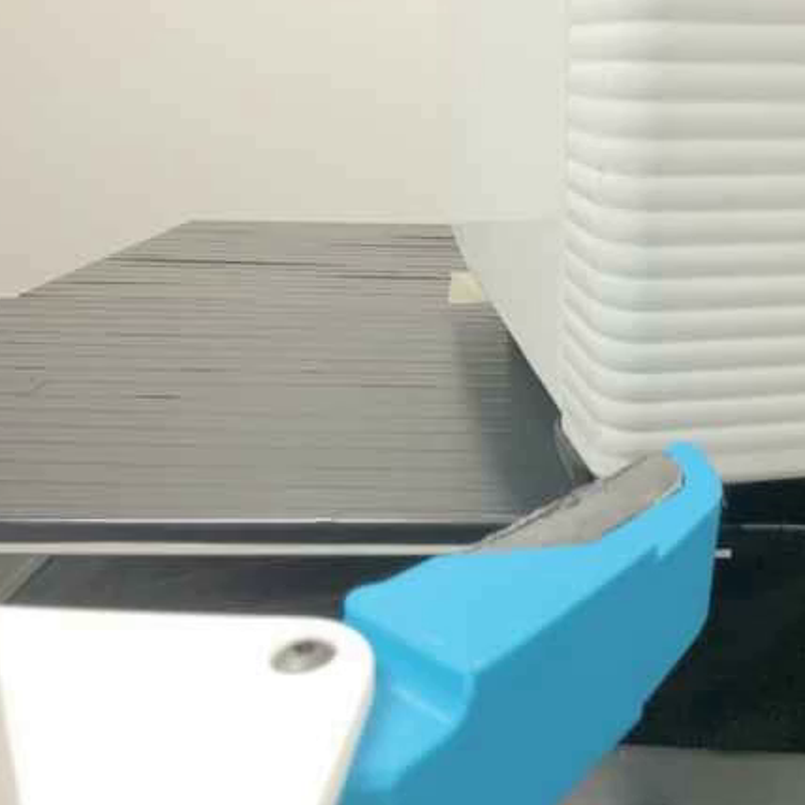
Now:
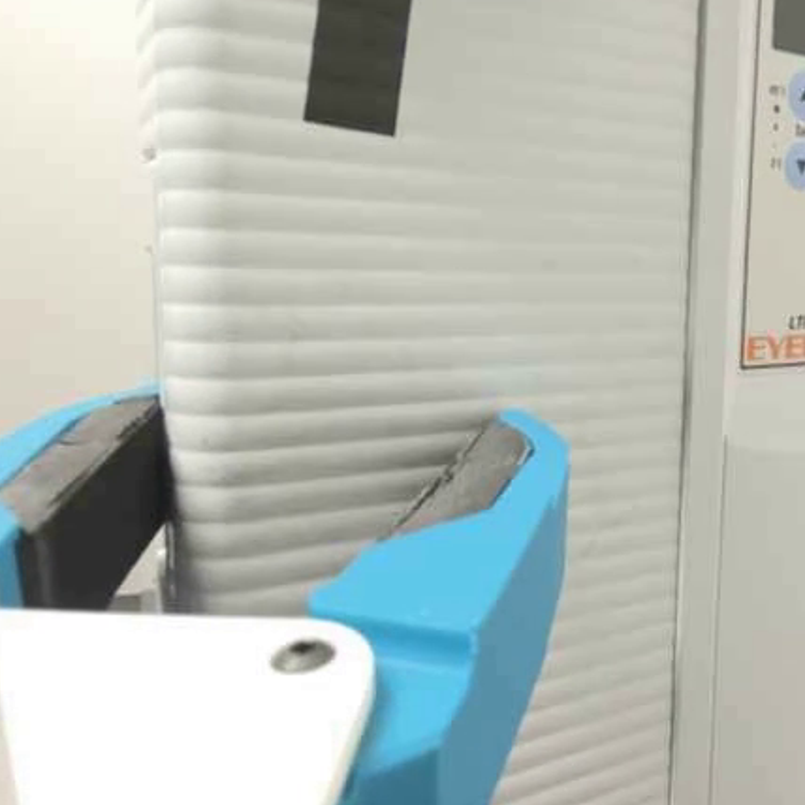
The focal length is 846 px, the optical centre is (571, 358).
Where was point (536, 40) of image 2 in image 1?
out of view
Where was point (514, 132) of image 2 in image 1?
out of view
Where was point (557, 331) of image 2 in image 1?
out of view
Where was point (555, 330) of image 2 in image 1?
out of view
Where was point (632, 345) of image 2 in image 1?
out of view
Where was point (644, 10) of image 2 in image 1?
out of view
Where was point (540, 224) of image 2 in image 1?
out of view
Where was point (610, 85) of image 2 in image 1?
out of view
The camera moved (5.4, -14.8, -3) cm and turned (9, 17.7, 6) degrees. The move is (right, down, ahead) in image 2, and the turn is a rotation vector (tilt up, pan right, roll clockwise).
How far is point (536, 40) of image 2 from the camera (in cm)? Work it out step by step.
Same point in image 1: out of view, so can't triangulate
Depth by eye ≈ 12.1 cm
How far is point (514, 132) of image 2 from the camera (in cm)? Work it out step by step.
Same point in image 1: out of view, so can't triangulate
Depth by eye ≈ 12.0 cm
